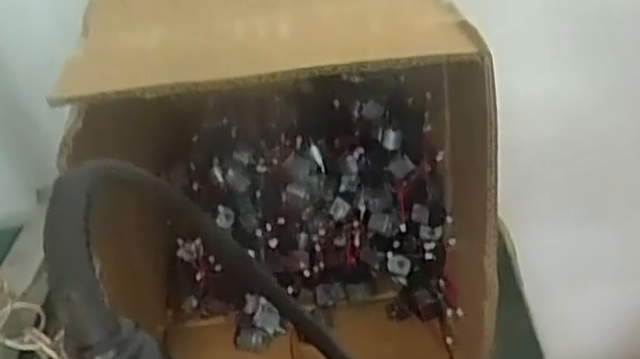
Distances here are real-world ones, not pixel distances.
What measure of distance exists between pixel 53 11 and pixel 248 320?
349mm

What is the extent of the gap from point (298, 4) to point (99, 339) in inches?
13.28

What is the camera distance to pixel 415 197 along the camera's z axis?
1.827 feet

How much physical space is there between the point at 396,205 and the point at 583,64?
1.053ft

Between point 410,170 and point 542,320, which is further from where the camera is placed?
point 542,320

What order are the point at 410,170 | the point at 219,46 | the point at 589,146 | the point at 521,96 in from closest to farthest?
the point at 219,46, the point at 410,170, the point at 521,96, the point at 589,146

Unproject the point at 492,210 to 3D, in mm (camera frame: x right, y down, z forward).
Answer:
(100, 18, 412)

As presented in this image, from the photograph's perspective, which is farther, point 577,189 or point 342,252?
point 577,189

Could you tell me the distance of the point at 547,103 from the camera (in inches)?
30.77

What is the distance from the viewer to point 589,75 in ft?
2.522

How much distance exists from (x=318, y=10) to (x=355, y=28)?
0.034m

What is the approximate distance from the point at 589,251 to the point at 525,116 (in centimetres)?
23.4

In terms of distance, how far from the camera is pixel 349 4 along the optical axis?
18.39 inches

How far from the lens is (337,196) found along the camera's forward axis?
0.575m

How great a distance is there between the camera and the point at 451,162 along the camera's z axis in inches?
20.71

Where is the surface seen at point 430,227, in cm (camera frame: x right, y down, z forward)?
(8.8, 3.8, 56.4)

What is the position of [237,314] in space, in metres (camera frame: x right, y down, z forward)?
(-0.065, 0.108, 0.574)

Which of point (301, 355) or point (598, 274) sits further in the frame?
point (598, 274)

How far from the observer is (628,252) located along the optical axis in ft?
2.990

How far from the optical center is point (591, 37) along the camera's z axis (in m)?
0.724

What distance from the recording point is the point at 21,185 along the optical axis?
2.519 feet

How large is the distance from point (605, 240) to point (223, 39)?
62.1 cm

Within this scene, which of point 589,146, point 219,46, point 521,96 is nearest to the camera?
point 219,46
